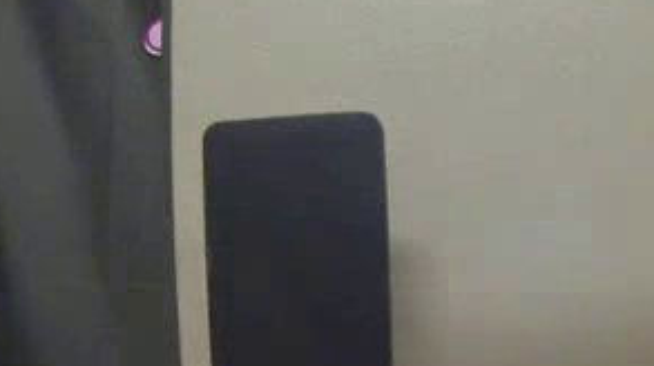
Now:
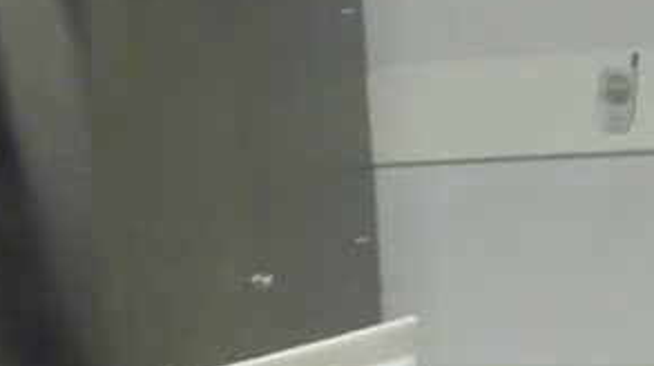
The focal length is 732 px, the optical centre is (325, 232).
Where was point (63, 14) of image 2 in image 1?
[52, 94]
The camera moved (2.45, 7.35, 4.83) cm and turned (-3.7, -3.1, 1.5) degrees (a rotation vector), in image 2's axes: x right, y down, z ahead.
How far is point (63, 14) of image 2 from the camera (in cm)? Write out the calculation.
Same point in image 1: (52, 94)
Lens distortion: too large to triangulate
Depth by eye ~ 98.7 cm
